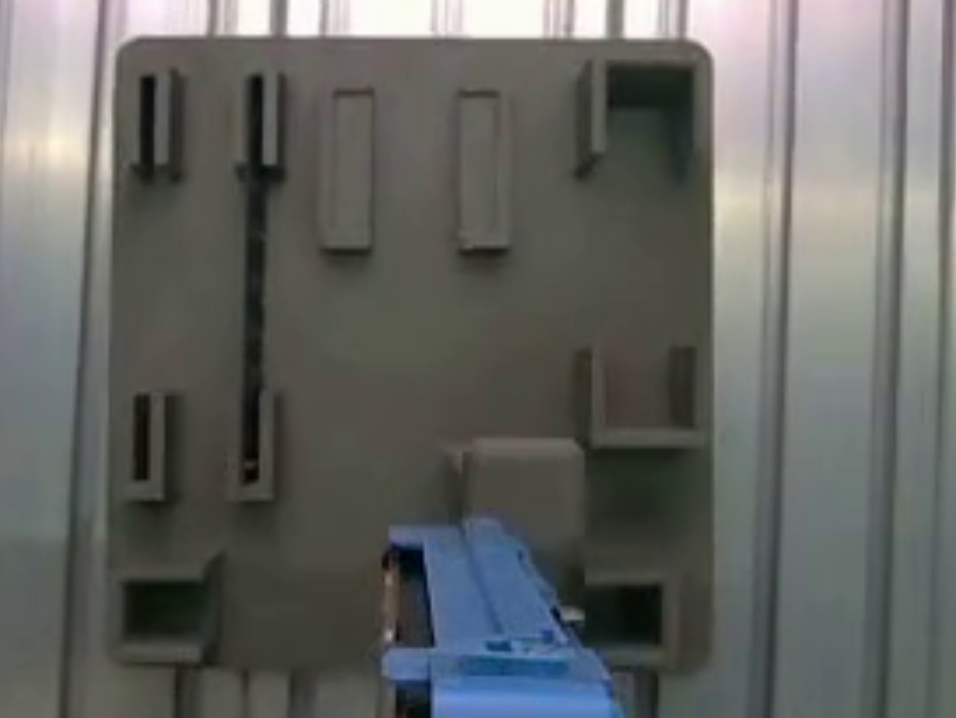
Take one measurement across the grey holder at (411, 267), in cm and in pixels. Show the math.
Actual span ~ 20.1 cm
Edge pixels: (113, 353), (709, 353)
Apparent span = 709 - 113 = 596 px
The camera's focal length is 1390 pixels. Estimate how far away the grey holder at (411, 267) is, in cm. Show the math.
Depth = focal length * actual span / apparent span = 1390 * 20.1 / 596 = 46.9 cm
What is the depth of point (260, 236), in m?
0.476
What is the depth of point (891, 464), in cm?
48.5
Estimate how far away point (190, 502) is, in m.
0.472
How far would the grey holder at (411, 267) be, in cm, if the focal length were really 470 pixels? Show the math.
Depth = focal length * actual span / apparent span = 470 * 20.1 / 596 = 15.9 cm
